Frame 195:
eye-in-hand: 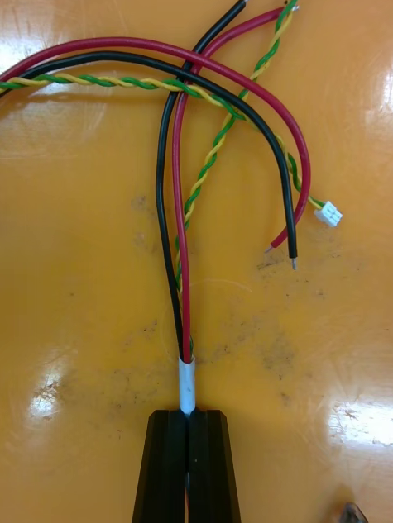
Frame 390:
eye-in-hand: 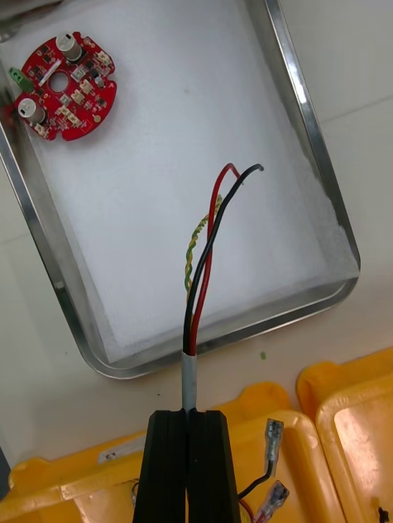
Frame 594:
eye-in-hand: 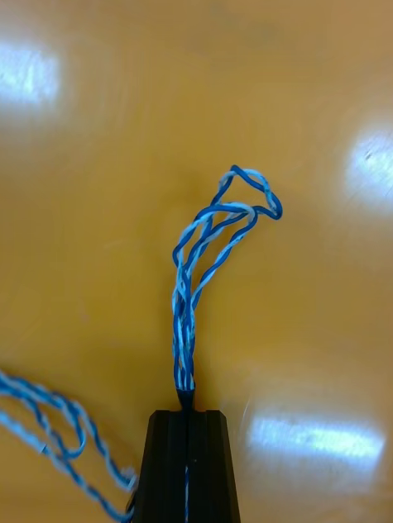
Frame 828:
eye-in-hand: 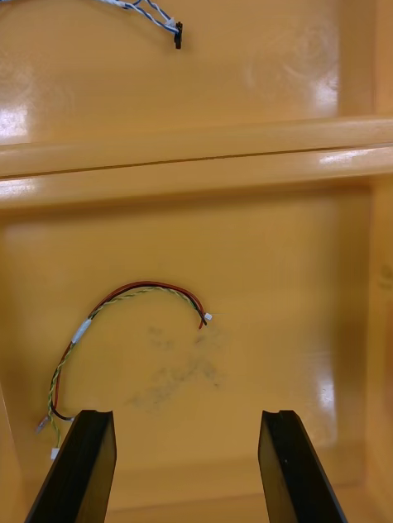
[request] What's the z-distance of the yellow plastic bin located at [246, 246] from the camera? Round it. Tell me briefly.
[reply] Looking through the camera, the yellow plastic bin located at [246, 246] is about 24 cm away.
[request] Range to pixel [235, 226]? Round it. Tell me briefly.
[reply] Along the camera's viewing axis, pixel [235, 226] is 24 cm out.
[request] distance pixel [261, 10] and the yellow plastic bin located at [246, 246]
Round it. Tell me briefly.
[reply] The distance separating pixel [261, 10] and the yellow plastic bin located at [246, 246] is roughly 16 cm.
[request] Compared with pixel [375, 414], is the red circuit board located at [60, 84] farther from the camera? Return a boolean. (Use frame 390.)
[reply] false
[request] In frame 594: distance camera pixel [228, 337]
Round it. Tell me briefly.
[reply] The estimated depth of pixel [228, 337] from the camera is 10 cm.
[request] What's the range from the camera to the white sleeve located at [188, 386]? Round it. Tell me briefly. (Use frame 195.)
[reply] The estimated depth of the white sleeve located at [188, 386] from the camera is 9 cm.
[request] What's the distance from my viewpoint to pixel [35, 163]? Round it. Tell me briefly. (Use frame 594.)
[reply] The camera is separated from pixel [35, 163] by 8 cm.
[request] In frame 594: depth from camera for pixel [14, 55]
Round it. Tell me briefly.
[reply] Measured from the camera, pixel [14, 55] is 8 cm away.
